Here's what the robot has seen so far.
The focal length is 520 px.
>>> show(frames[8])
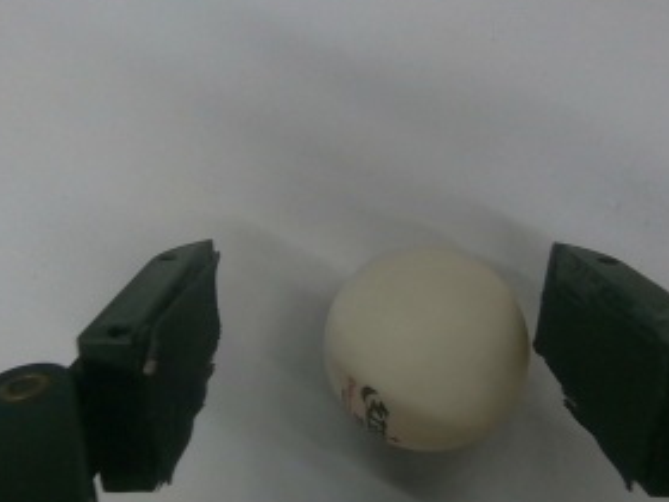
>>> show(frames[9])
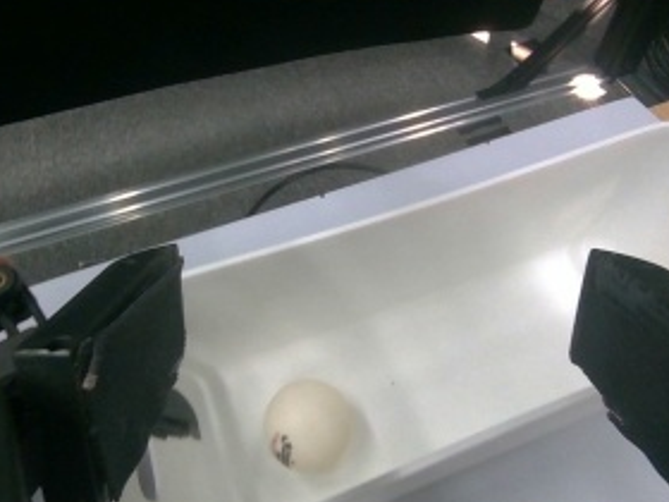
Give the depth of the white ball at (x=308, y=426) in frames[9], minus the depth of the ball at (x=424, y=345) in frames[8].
16.8 centimetres
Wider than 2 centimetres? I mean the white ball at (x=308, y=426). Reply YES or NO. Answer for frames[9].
YES
